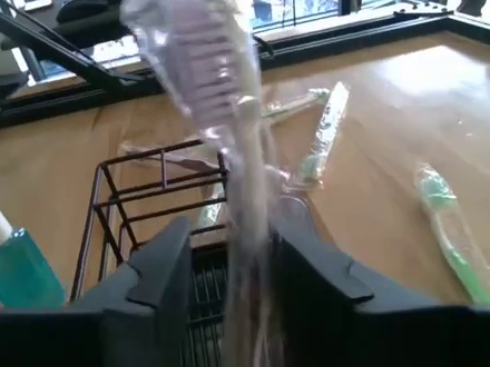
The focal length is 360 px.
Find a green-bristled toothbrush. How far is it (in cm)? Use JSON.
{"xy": [471, 267], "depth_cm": 21.2}
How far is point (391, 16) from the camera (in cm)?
57.6
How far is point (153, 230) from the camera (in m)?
0.298
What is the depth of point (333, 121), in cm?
37.3
